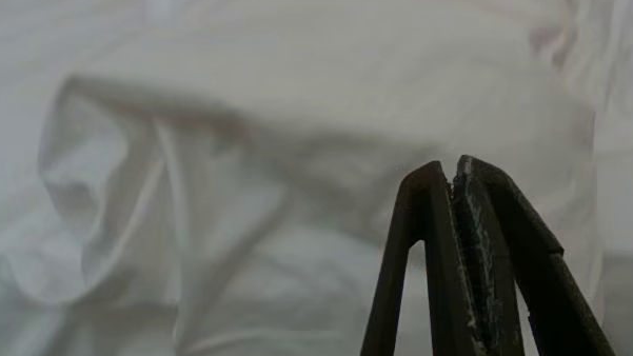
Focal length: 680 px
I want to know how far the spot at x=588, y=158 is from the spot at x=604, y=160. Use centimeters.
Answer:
Roughly 8.8cm
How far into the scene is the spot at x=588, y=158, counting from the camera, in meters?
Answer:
Roughly 0.407m
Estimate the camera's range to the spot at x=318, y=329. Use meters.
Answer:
Roughly 0.421m
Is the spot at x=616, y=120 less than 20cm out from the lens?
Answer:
No
